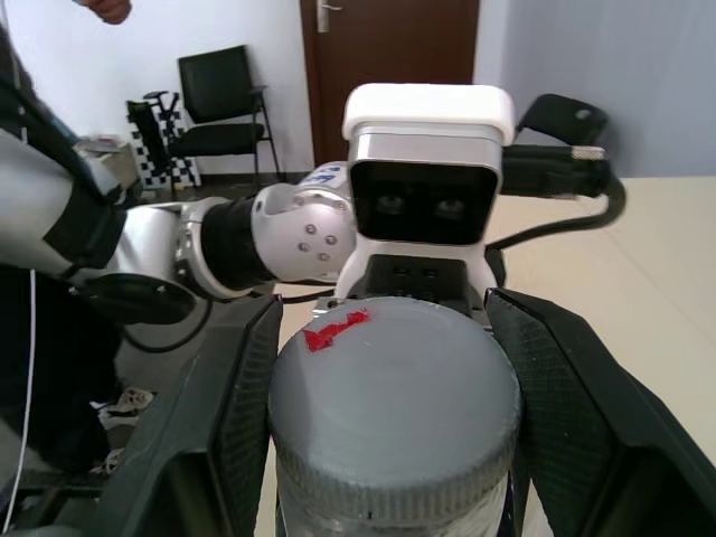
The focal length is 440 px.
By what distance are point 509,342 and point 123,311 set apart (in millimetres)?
252

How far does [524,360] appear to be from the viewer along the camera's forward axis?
0.08m

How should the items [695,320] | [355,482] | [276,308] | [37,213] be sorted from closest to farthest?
[355,482]
[276,308]
[37,213]
[695,320]

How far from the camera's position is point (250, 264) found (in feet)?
0.86

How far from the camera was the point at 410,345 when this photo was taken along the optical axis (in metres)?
0.09

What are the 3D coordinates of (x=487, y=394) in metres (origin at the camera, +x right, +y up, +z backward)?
(0.024, -0.023, -0.077)

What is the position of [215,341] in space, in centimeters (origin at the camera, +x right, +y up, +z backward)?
(-2.3, -1.3, -7.4)

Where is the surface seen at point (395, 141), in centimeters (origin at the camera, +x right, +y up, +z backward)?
(1.2, 3.4, -12.4)

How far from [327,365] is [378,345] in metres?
0.01

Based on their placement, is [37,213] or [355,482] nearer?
[355,482]

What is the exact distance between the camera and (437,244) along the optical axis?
154mm

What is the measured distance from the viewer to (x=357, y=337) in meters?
0.09

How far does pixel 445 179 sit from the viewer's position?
126 mm

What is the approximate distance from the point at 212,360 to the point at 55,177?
0.23 metres

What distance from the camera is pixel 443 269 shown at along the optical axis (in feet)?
0.51

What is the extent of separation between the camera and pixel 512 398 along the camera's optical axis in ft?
0.25

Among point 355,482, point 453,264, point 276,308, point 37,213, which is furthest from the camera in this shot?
point 37,213

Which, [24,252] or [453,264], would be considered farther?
[24,252]

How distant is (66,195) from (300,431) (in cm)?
23.7

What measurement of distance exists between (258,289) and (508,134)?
0.682 feet

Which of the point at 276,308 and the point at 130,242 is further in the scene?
the point at 130,242

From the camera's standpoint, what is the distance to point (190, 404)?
2.43 inches

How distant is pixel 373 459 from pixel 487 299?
5.4 centimetres
